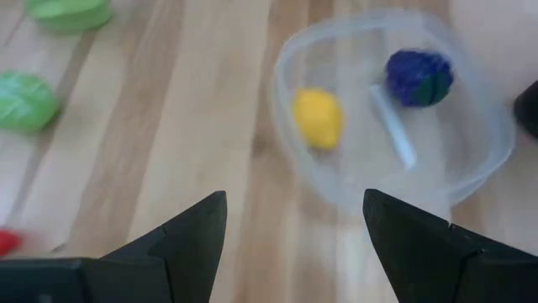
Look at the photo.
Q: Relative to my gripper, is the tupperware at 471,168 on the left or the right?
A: From what I can see, right.
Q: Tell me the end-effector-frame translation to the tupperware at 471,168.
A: It's 0.170 m to the right, 0.043 m down and 0.128 m forward in the gripper's frame.
